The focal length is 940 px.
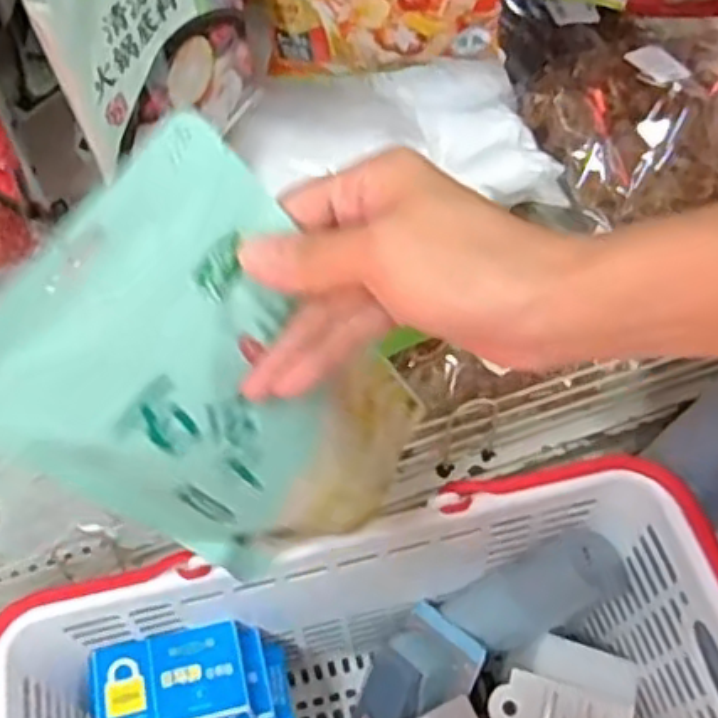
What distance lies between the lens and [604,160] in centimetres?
66.4

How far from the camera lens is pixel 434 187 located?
13.09 inches

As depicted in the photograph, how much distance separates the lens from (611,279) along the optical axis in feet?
1.041

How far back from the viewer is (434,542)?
61.0cm

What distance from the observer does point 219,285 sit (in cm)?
35.4

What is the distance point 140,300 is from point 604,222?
1.366 ft

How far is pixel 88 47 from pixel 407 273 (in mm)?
219

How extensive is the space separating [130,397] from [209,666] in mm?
319

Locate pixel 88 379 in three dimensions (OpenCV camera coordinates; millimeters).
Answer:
(-101, 7, 342)

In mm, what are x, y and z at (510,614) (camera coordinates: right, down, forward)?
(101, 173, 650)

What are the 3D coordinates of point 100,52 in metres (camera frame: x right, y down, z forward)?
(-0.127, -0.149, 0.446)

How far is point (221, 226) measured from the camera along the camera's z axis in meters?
0.351

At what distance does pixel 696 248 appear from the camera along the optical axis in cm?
31.3

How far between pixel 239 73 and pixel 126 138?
11.5 cm

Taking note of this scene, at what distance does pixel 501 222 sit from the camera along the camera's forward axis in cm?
32.6

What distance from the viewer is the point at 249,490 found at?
16.34 inches
